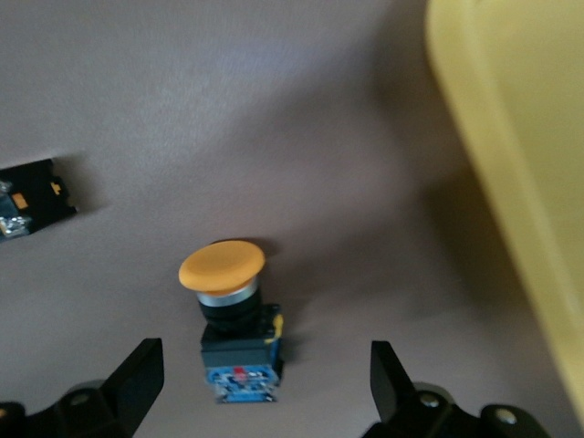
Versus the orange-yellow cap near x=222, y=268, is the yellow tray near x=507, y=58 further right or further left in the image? right
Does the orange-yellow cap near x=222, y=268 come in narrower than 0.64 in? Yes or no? no
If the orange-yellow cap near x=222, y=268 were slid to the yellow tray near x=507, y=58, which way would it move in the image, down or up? up
